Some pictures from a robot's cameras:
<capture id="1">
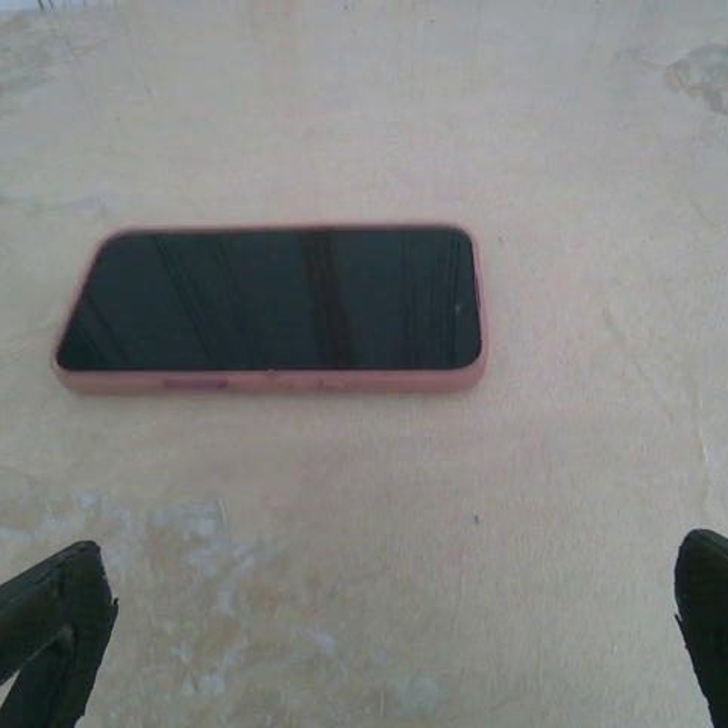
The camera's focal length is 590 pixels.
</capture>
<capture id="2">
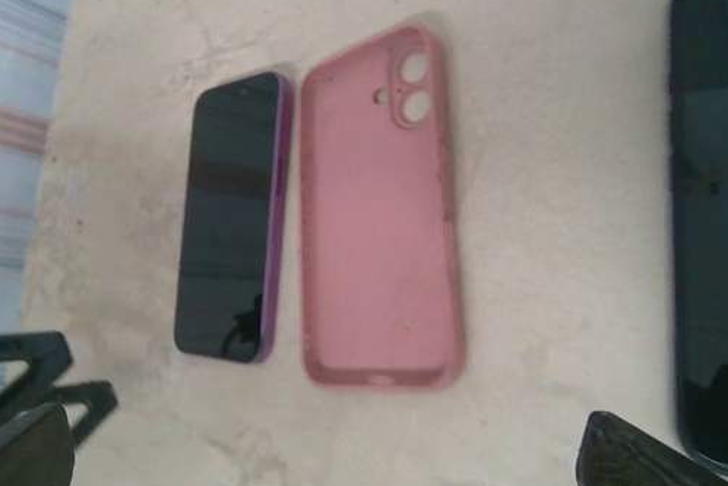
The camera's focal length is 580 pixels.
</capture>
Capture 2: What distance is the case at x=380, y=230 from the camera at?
Approximately 246 mm
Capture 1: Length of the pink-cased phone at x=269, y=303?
Approximately 148 mm
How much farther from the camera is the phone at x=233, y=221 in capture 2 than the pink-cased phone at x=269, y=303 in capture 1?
84 mm
